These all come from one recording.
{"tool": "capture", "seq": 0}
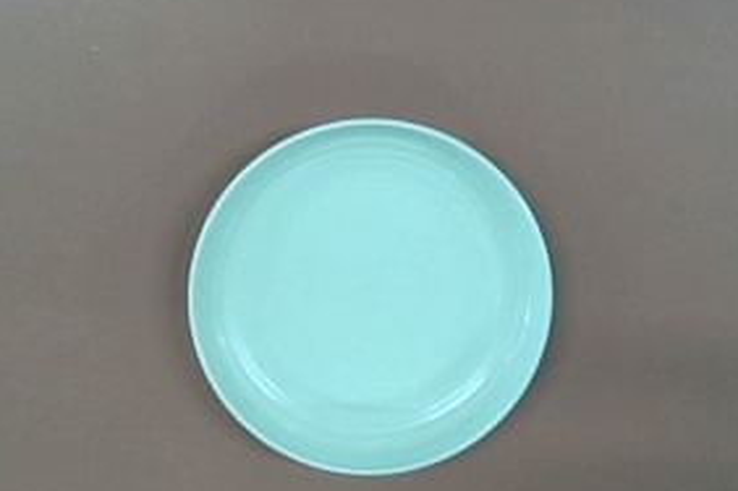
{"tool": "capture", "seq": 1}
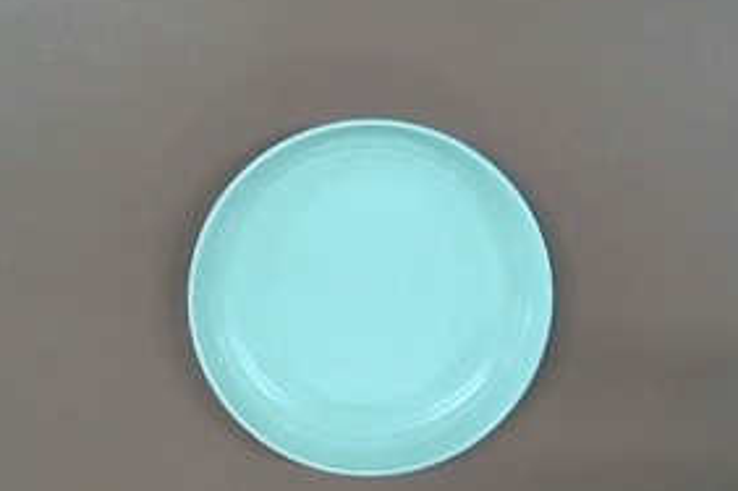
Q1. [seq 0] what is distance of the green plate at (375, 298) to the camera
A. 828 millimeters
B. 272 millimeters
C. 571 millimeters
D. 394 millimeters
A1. C

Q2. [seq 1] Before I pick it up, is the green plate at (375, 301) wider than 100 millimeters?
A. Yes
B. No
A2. A

